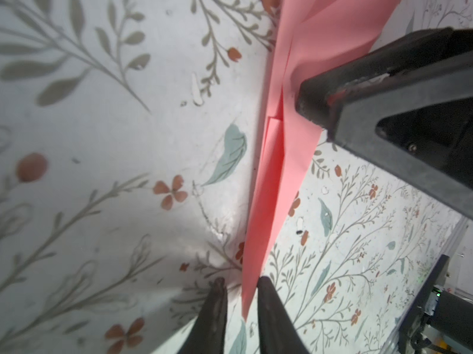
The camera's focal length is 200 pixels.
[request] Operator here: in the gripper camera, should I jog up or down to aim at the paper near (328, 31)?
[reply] up
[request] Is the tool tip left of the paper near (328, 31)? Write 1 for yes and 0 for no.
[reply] 1
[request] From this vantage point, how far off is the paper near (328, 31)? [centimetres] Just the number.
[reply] 10.3
